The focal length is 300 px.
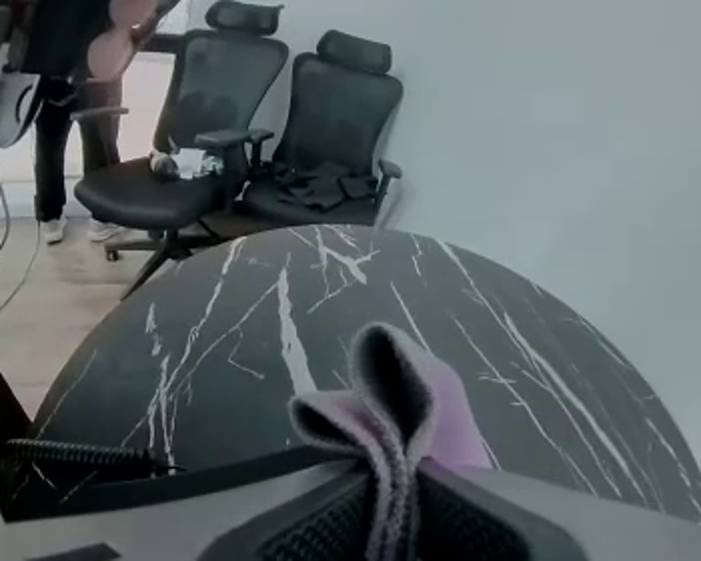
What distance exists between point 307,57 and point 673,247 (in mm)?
1573

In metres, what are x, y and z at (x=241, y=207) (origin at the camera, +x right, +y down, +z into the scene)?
(-0.423, -0.284, 1.159)

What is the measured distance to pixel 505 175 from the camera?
2.534 ft

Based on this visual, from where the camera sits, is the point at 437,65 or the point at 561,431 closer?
the point at 561,431

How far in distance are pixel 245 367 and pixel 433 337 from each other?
0.684 feet

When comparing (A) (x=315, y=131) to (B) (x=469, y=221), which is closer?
(B) (x=469, y=221)

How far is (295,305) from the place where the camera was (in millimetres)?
329

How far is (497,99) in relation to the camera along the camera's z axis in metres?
0.812

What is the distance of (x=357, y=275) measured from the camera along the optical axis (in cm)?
40.2

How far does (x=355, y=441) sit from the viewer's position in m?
0.093

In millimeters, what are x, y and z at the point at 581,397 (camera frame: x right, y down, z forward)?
(302, 151, 309)

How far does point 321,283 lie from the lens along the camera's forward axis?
37.2cm

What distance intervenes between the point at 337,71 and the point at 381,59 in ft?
0.718

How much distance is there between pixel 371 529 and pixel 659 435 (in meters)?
0.512

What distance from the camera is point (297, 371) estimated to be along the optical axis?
0.263 meters

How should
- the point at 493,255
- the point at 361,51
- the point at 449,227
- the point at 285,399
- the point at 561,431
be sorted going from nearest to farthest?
the point at 285,399 < the point at 561,431 < the point at 493,255 < the point at 449,227 < the point at 361,51

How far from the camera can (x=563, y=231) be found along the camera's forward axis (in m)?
0.589

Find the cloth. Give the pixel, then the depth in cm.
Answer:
(393, 443), 9.2 cm
